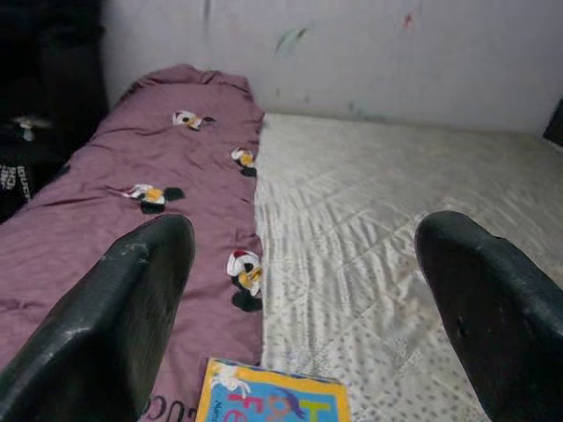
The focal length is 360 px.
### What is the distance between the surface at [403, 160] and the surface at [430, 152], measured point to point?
My estimate is 15.9 centimetres.

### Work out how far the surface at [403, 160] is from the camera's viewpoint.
Estimated at 116.7 centimetres.

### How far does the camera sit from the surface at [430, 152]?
Roughly 125.4 centimetres.

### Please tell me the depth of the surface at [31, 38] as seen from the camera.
The surface at [31, 38] sits about 93.0 centimetres away.

